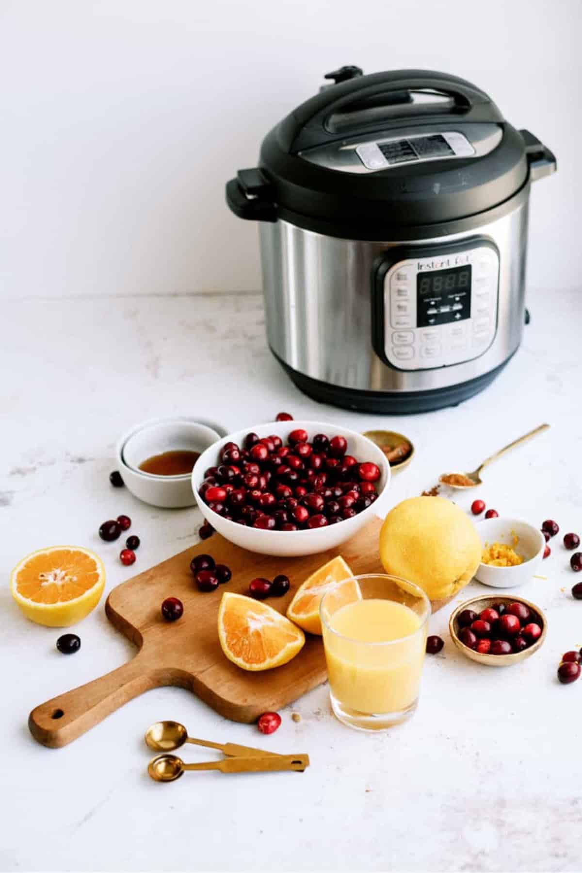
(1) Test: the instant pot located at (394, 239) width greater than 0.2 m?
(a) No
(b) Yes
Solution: (b)
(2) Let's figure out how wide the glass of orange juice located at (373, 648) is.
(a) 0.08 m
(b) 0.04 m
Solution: (a)
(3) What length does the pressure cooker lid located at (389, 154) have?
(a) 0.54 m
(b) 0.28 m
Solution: (b)
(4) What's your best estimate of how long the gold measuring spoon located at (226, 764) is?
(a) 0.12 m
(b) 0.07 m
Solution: (a)
